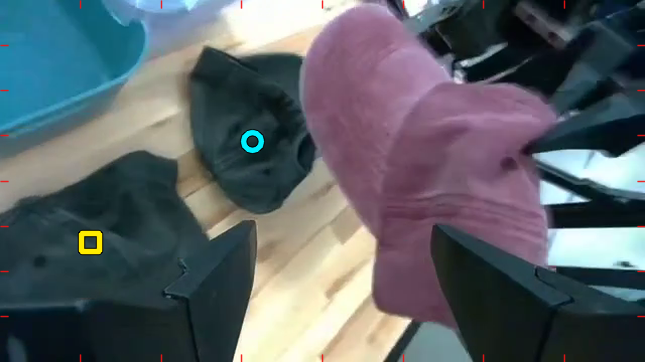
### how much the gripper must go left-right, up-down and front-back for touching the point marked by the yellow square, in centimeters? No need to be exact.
20 cm left; 8 cm down; 13 cm forward.

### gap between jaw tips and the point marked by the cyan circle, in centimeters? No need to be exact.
33 cm.

